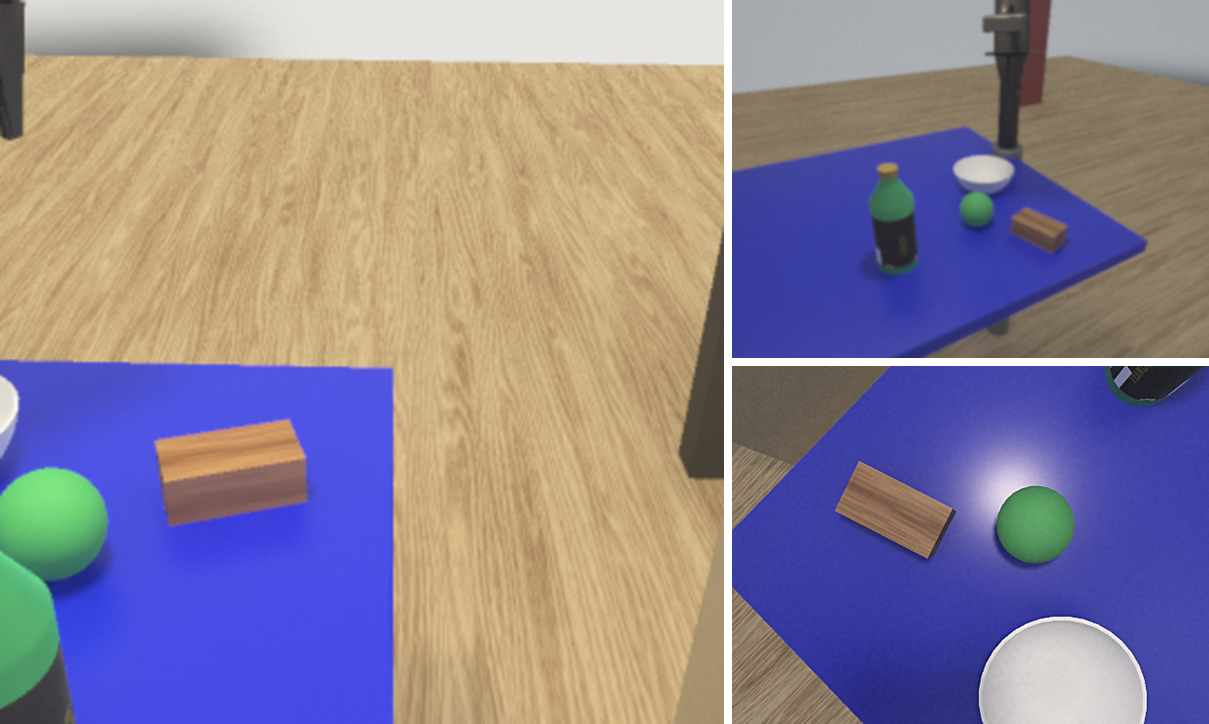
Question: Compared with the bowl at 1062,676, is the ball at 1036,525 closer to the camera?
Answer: yes

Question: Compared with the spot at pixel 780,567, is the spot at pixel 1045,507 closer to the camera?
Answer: yes

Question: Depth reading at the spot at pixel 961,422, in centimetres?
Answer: 35.7 centimetres

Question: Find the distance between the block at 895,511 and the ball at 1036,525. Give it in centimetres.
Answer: 12.3 centimetres

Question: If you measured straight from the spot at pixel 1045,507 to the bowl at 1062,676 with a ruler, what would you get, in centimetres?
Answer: 16.9 centimetres

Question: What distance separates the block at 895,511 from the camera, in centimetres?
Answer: 32.6 centimetres

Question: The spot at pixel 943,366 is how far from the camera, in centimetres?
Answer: 35.7 centimetres

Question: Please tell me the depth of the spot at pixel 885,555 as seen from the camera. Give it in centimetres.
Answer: 36.4 centimetres

